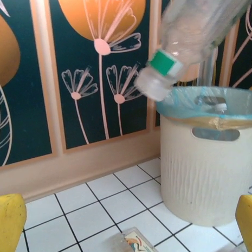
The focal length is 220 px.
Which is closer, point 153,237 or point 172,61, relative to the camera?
point 172,61

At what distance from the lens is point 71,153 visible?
2.225 ft

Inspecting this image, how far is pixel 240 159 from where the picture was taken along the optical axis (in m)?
0.416

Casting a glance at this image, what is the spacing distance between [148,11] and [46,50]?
1.100 feet

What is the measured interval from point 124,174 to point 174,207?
0.229m

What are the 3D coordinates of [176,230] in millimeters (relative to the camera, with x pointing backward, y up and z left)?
(-517, -253, -123)

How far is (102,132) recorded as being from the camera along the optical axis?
0.712 m

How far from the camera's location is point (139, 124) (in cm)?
78.6

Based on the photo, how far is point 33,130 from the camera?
0.593 metres

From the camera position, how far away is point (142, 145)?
82.6 centimetres

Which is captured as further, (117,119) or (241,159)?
(117,119)

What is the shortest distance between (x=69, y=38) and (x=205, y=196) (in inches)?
20.18

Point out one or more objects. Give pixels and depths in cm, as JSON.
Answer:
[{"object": "held bottle", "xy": [188, 33], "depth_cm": 22.1}, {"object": "bin", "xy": [215, 169], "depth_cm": 42.5}]

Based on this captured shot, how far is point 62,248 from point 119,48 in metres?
0.551

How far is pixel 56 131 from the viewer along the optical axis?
630 mm

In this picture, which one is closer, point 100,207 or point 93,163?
point 100,207

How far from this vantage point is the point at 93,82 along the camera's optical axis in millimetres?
641

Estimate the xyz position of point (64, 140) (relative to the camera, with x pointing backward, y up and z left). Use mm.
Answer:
(-651, -44, 187)
